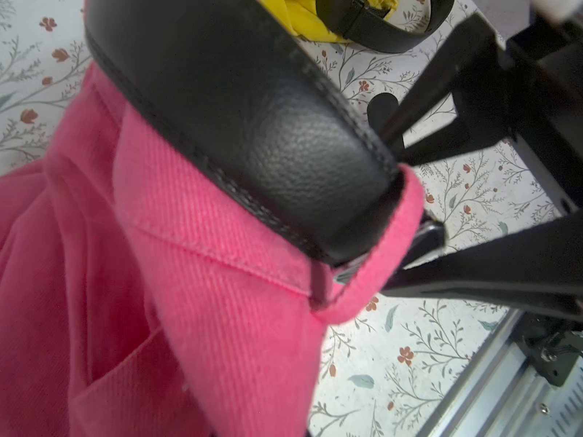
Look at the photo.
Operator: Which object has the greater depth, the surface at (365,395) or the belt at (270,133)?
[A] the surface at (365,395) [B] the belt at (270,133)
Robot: [A]
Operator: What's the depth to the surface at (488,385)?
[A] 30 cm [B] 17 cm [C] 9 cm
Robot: [A]
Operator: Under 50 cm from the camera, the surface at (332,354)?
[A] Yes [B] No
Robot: [A]
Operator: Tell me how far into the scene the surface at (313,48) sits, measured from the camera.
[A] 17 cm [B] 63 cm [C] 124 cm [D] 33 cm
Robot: [D]
